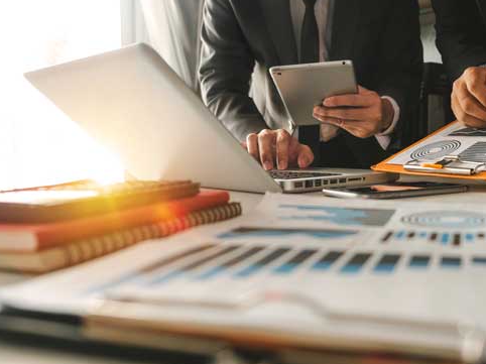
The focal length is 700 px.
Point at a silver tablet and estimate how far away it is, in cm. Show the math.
Position in the image: (312, 86)
Edges: (280, 96), (354, 73)
Size in the image = sqrt((354 - 280)^2 + (96 - 73)^2) = 77 px
Actual size ≈ 12.3 cm
Depth = focal length * actual size / size in the image = 700 * 12.3 / 77 = 111.8 cm
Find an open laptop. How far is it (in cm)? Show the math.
Position in the image: (169, 126)
Edges: (24, 75), (387, 180)
Size in the image = sqrt((387 - 24)^2 + (180 - 75)^2) = 378 px
Actual size ≈ 45.8 cm
Depth = focal length * actual size / size in the image = 700 * 45.8 / 378 = 84.8 cm
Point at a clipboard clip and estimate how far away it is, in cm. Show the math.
Position in the image: (447, 166)
Edges: (403, 165), (485, 166)
Size in the image = sqrt((485 - 403)^2 + (166 - 165)^2) = 82 px
Actual size ≈ 10.6 cm
Depth = focal length * actual size / size in the image = 700 * 10.6 / 82 = 90.5 cm
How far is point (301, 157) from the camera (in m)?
1.128
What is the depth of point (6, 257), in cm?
56.0
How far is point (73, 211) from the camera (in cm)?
58.0
